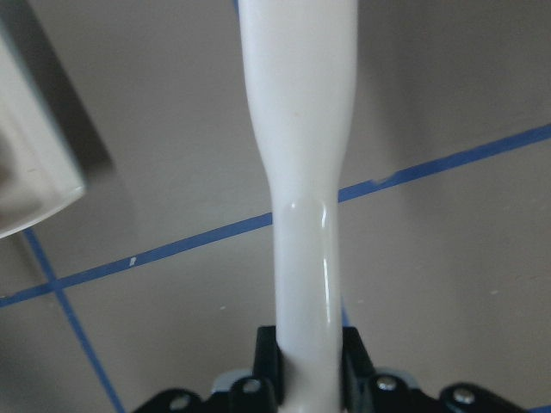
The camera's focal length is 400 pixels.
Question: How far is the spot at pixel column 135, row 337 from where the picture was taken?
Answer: About 37.3 cm.

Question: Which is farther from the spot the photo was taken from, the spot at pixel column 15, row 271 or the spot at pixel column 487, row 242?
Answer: The spot at pixel column 15, row 271 is farther.

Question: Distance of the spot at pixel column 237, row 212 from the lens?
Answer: Approximately 32.3 cm.

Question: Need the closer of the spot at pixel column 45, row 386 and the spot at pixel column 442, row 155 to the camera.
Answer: The spot at pixel column 442, row 155 is closer to the camera.

